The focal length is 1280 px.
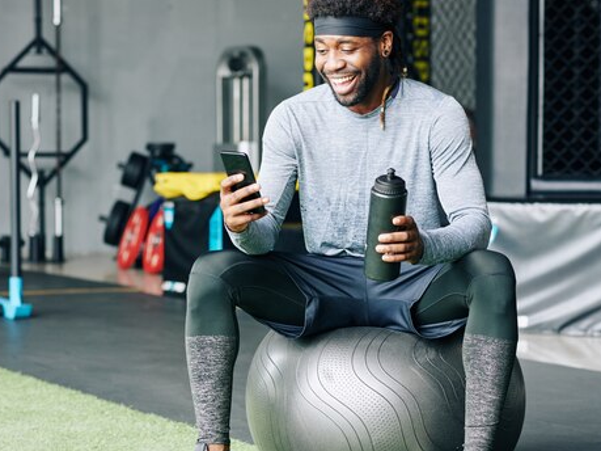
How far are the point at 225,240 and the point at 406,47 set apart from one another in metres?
1.33

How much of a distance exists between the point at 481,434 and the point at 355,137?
65 centimetres

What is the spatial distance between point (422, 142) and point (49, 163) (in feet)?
23.4

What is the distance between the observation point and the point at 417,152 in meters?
2.55

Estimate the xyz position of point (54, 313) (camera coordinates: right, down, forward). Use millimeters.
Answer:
(-1135, 407, 5866)

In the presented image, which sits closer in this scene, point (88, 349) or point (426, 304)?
point (426, 304)

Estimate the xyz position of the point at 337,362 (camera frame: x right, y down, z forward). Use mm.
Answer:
(71, 267, 2486)

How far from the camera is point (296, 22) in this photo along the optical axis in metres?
9.47

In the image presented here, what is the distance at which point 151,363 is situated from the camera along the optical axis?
443cm

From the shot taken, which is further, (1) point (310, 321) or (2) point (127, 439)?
(2) point (127, 439)

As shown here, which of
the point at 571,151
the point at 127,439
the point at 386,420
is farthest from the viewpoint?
the point at 571,151

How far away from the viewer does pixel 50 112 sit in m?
9.45

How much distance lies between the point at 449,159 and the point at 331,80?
0.93 feet

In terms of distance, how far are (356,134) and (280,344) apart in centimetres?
45

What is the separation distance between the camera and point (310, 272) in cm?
258

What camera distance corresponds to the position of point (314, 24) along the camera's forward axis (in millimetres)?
2571

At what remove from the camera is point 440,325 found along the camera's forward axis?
2503 millimetres

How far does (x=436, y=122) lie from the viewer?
100 inches

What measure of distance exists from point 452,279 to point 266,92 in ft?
22.4

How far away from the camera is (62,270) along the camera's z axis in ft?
26.9

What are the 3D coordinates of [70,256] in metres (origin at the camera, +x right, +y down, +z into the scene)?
(-1.70, 0.23, 9.40)

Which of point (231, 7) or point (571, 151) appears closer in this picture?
point (571, 151)

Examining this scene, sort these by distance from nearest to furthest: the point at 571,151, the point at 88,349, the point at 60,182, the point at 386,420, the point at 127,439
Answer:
1. the point at 386,420
2. the point at 127,439
3. the point at 88,349
4. the point at 571,151
5. the point at 60,182
